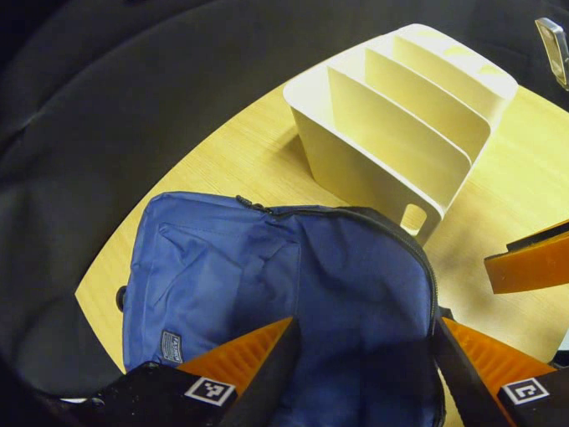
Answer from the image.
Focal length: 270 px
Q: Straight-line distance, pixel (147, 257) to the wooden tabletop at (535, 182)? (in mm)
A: 664 mm
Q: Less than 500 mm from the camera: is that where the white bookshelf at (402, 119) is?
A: yes
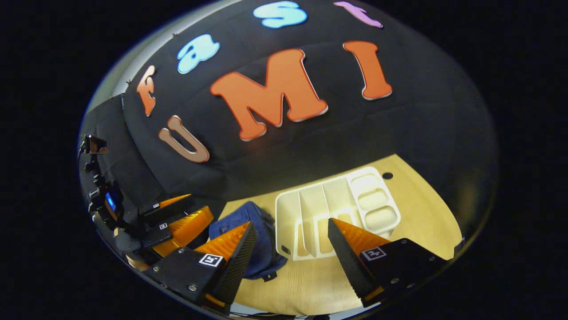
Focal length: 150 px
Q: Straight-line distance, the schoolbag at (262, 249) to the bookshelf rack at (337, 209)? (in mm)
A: 317 mm
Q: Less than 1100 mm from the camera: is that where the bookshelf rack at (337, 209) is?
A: yes
